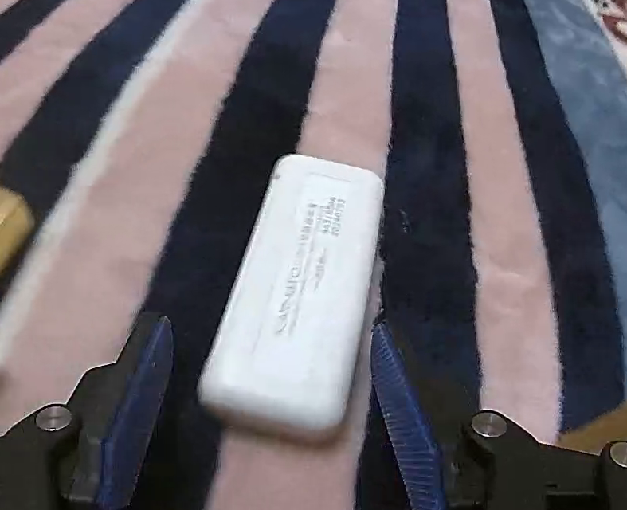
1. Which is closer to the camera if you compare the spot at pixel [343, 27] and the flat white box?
flat white box
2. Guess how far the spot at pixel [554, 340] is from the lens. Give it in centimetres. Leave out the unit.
14.7
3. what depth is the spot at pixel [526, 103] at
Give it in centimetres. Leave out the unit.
21.7
